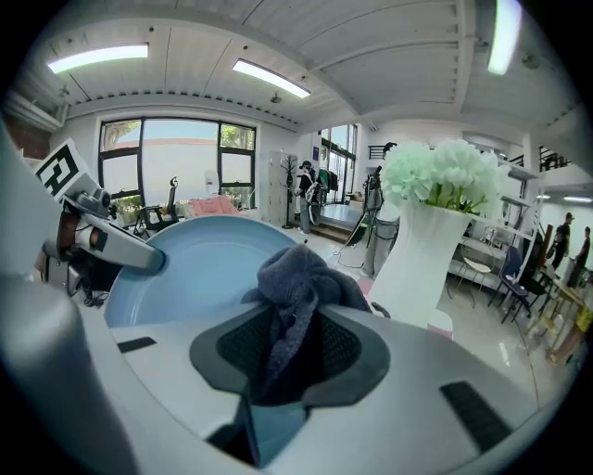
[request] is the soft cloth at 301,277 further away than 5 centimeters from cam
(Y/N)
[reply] Y
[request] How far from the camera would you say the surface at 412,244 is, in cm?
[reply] ~11.2 centimeters
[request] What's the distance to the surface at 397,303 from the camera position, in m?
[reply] ~0.125 meters
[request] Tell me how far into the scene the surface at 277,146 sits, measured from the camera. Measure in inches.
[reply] ~128.7 inches
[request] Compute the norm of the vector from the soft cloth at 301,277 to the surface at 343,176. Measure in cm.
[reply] ~620.9 centimeters
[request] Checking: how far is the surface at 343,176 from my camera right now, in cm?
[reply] ~543.0 centimeters
